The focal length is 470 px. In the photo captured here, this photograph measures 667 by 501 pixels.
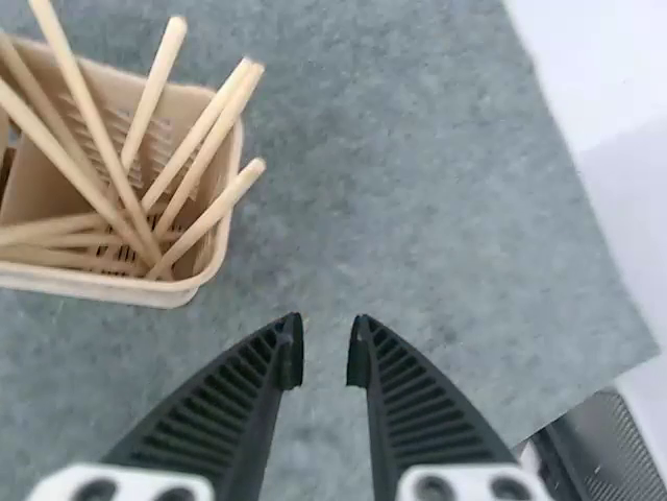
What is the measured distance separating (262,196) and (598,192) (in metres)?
0.318

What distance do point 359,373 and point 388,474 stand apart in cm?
4.0

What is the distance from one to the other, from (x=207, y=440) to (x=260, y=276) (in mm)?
244

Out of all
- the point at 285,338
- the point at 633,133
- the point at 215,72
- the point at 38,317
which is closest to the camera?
the point at 285,338

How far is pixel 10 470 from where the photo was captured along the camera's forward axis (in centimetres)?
25.9

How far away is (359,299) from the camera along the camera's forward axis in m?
0.347

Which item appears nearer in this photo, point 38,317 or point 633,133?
point 38,317

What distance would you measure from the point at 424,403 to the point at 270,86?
1.015ft

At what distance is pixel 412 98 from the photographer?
39.7 centimetres

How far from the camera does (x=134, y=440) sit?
0.082 meters

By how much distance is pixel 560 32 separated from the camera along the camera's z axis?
1.383ft

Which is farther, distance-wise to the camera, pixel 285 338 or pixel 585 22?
pixel 585 22

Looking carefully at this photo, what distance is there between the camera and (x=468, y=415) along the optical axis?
0.093 m

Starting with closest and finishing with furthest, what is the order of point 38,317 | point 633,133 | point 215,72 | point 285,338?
1. point 285,338
2. point 38,317
3. point 215,72
4. point 633,133

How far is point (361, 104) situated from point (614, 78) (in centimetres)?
21.5

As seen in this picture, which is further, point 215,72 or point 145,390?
point 215,72

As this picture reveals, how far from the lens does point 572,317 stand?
41.2cm

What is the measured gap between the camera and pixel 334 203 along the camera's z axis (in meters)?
0.355

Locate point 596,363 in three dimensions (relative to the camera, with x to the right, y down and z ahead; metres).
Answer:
(0.221, 0.098, 0.413)

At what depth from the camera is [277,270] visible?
1.085 feet

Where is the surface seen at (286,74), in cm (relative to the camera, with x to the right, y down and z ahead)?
(-4.4, -13.5, 36.1)

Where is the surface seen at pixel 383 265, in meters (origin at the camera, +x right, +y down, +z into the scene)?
(0.030, 0.011, 0.359)

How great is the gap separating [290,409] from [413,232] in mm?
162
